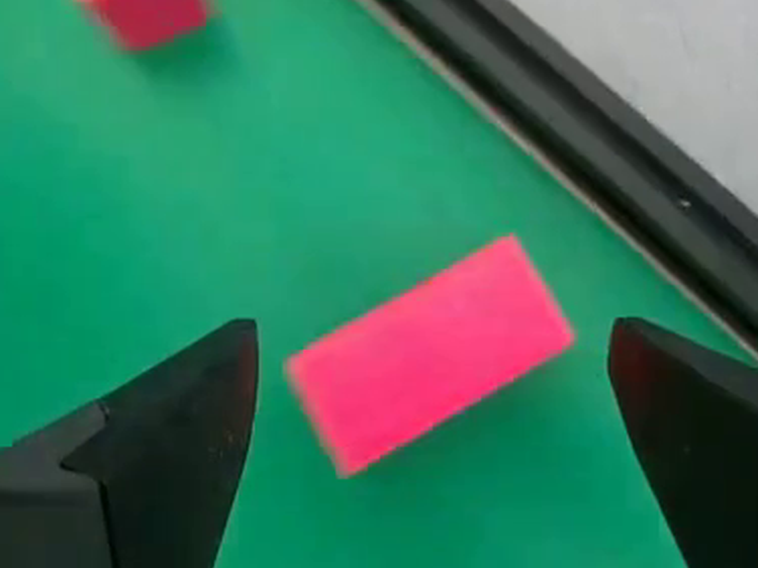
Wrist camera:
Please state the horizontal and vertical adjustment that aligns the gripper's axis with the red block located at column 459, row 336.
0.4 in to the right and 0.8 in down.
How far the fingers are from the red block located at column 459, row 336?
1.7 in.
